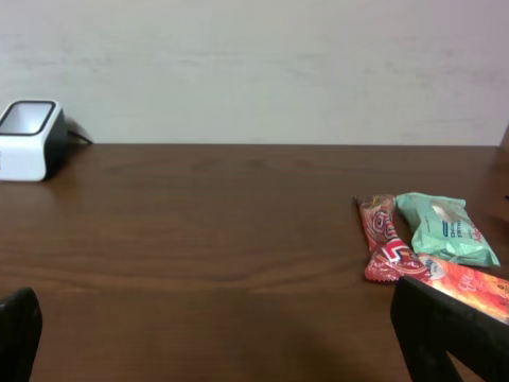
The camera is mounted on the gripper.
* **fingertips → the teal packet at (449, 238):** 36 centimetres
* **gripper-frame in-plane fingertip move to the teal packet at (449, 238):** right 25 centimetres, down 12 centimetres
